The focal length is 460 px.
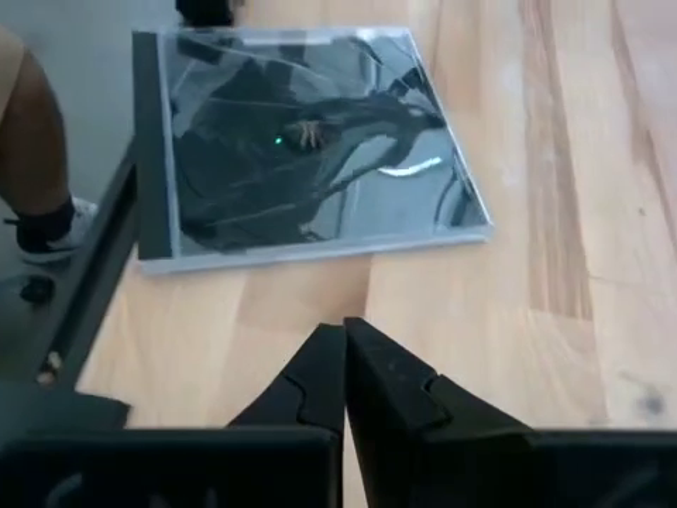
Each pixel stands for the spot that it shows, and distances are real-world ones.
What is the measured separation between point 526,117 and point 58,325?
23.7cm

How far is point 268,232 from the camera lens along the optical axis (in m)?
0.186

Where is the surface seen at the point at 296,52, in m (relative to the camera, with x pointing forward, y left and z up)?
(0.238, 0.022, 0.105)

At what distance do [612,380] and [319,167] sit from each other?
0.478 ft

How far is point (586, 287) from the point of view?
0.669ft

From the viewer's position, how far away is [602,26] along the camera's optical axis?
0.984ft

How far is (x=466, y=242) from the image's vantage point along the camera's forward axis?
0.203m

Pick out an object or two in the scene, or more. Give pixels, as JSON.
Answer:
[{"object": "grey see-through jewel case", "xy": [305, 143]}]

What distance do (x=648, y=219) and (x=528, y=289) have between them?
81 mm

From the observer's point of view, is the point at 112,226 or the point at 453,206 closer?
the point at 112,226

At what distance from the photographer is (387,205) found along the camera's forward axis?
0.204 metres

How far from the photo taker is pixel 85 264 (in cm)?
16.5

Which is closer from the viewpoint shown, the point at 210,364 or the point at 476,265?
the point at 210,364

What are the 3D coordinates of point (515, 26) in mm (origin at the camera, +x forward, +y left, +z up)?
(284, -105, 137)

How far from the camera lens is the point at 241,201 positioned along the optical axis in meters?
0.191

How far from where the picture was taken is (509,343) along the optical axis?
0.604 ft

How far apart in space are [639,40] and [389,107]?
0.184m

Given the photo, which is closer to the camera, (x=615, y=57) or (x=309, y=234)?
(x=309, y=234)
